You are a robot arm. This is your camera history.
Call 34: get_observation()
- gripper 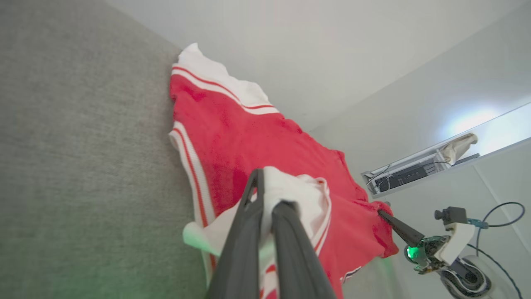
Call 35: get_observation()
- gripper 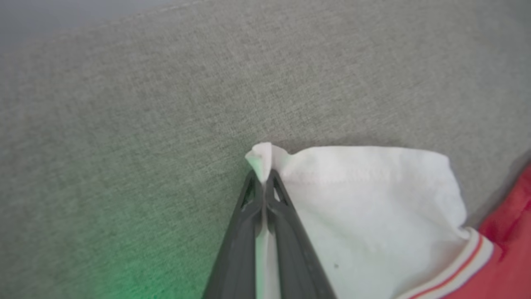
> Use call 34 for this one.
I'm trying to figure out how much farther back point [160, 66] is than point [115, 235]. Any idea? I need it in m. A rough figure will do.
0.11
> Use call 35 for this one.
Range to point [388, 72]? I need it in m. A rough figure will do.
0.15
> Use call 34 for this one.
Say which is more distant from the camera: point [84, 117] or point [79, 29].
point [79, 29]
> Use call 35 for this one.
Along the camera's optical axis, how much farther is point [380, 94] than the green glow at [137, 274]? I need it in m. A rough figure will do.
0.05
